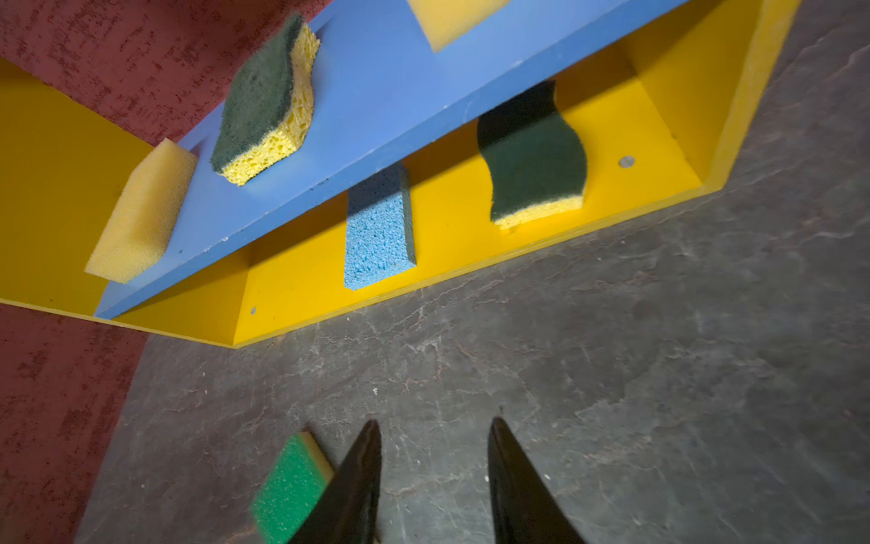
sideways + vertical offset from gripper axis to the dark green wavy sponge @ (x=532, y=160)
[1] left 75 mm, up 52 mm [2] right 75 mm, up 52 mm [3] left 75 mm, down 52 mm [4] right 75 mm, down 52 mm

2

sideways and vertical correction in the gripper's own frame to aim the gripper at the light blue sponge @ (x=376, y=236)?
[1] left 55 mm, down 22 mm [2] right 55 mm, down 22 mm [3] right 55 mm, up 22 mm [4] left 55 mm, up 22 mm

1

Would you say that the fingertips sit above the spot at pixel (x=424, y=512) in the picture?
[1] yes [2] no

1

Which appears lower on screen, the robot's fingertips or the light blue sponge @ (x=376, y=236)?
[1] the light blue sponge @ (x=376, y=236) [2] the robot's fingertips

2

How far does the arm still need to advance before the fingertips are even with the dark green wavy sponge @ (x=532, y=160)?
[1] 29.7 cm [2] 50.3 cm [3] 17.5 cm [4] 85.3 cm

3

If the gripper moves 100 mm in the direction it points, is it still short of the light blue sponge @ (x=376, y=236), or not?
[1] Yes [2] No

1

